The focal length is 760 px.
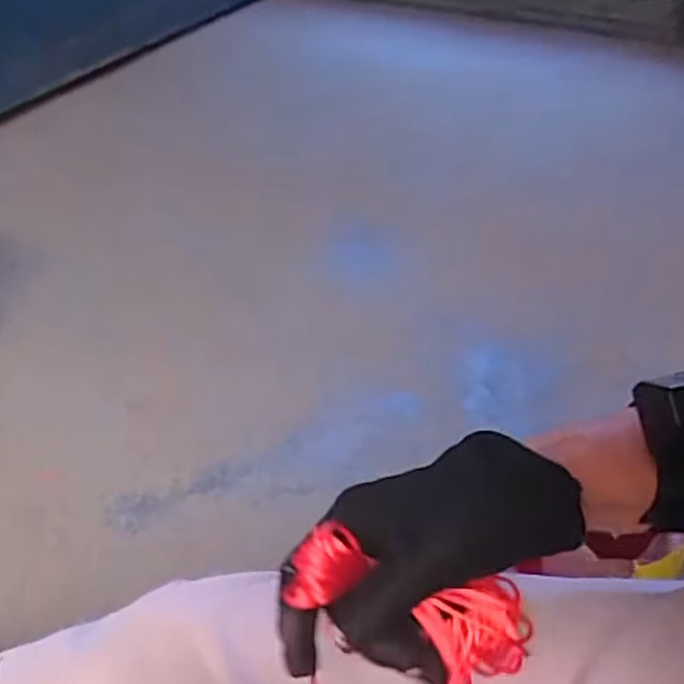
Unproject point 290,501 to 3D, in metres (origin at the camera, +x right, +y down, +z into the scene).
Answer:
(-0.072, 0.221, 1.013)

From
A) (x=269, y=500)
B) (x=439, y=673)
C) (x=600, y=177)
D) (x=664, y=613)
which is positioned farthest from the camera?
(x=600, y=177)

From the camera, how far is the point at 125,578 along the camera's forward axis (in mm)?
855

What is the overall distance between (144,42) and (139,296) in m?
0.760

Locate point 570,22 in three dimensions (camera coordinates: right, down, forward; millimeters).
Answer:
(494, -704, 1958)

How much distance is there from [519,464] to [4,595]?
0.745 metres

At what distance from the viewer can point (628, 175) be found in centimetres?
175.8

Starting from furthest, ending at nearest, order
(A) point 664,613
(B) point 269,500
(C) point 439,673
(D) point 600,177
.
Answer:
(D) point 600,177 > (B) point 269,500 > (A) point 664,613 > (C) point 439,673

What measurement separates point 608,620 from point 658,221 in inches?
56.06

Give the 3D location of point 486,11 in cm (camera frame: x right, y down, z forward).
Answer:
(32.2, -77.0, 203.1)

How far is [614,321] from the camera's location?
5.162 feet

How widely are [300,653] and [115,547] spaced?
0.632 m

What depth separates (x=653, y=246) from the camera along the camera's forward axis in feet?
5.359

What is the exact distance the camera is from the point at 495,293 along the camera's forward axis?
174.5 cm

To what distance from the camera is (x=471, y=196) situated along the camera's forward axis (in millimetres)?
1821

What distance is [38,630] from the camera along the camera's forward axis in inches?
32.13

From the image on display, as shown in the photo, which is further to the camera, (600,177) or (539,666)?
(600,177)

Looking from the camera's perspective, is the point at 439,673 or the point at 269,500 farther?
the point at 269,500

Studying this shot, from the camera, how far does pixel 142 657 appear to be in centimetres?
44.7

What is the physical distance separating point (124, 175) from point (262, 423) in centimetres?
92.2

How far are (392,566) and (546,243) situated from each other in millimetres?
1514

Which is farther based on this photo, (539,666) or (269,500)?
(269,500)

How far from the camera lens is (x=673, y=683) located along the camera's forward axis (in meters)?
0.349
